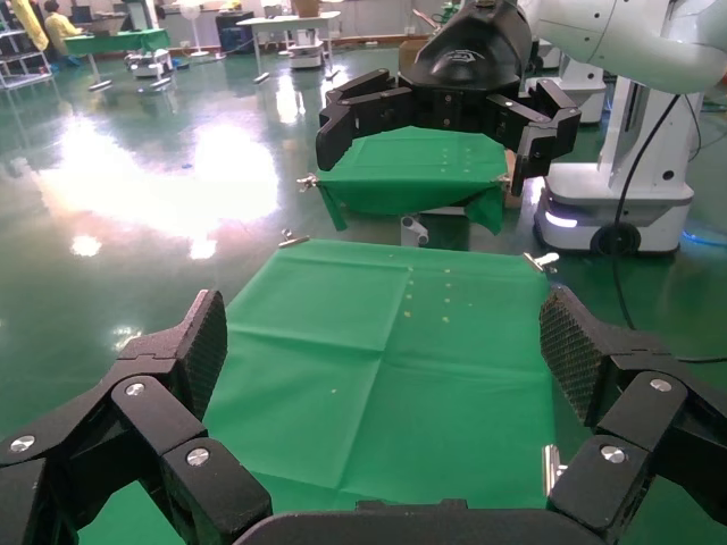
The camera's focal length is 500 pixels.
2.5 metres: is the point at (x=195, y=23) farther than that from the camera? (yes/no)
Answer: Yes
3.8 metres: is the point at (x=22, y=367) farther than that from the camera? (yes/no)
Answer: No
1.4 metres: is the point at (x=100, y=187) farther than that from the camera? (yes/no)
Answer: Yes
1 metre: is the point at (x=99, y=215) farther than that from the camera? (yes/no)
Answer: Yes
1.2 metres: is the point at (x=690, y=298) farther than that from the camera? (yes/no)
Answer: Yes
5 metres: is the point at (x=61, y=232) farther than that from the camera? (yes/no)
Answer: No
